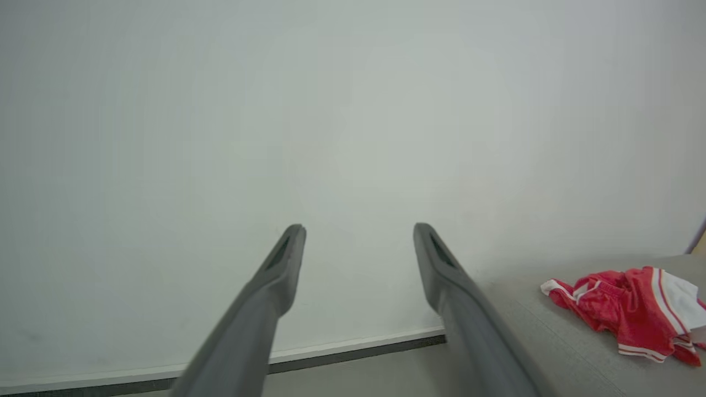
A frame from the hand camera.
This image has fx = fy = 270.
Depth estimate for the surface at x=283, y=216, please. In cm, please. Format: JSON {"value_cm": 52.3}
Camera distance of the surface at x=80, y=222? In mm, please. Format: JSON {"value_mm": 419}
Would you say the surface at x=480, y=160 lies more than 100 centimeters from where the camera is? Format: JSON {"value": false}
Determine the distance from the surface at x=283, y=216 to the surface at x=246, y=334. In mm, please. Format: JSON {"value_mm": 469}
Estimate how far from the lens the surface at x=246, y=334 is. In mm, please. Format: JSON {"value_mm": 67}
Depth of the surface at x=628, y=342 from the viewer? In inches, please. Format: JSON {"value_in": 16.0}
